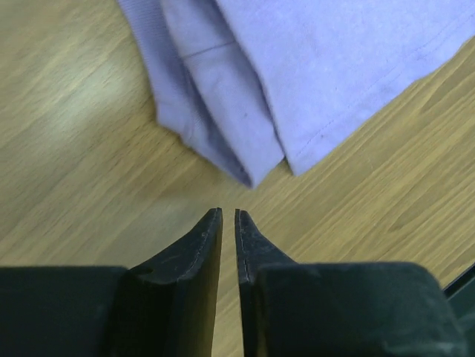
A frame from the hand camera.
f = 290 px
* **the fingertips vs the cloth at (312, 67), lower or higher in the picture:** lower
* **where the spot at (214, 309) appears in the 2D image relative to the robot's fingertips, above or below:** below
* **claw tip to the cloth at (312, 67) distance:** 88 mm
